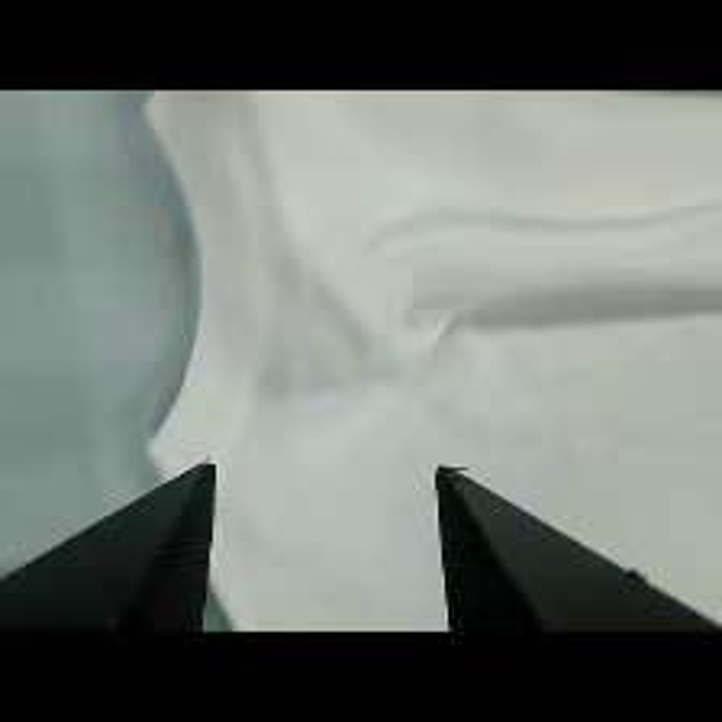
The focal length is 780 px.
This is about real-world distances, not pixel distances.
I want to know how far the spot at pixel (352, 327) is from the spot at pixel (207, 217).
Approximately 0.072 meters
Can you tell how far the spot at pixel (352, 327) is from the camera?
Approximately 0.309 meters
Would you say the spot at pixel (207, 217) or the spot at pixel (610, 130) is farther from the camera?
The spot at pixel (610, 130)
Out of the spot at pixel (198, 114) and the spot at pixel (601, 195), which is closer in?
The spot at pixel (198, 114)
